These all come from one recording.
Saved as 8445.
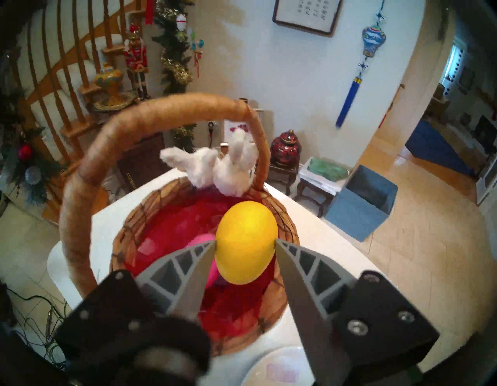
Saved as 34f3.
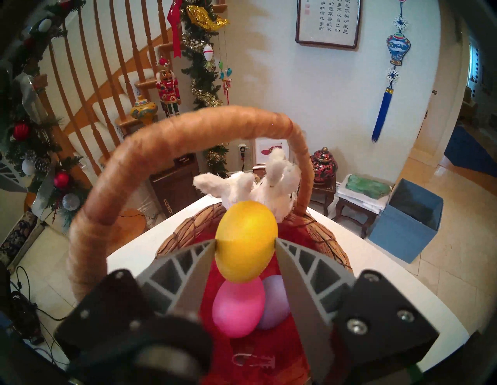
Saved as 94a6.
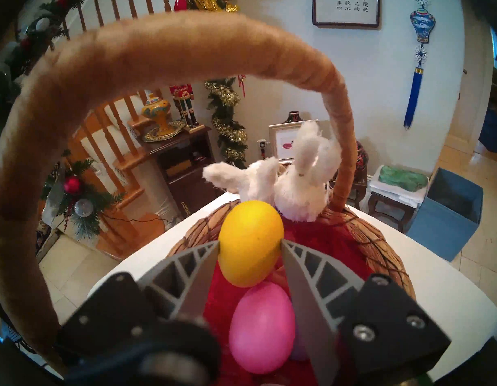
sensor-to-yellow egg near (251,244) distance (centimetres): 11
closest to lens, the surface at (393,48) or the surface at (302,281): surface at (302,281)
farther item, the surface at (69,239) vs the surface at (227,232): surface at (69,239)
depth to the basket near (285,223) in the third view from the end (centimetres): 25
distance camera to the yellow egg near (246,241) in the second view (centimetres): 12
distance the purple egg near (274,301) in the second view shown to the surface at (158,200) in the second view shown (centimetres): 108
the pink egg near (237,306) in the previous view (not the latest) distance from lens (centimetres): 13
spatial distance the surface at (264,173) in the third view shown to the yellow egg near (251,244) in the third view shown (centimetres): 8
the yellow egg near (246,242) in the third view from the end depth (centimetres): 12
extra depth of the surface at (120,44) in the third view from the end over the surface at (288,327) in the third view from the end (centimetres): 62
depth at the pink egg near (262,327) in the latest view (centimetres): 11
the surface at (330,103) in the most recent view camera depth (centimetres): 9
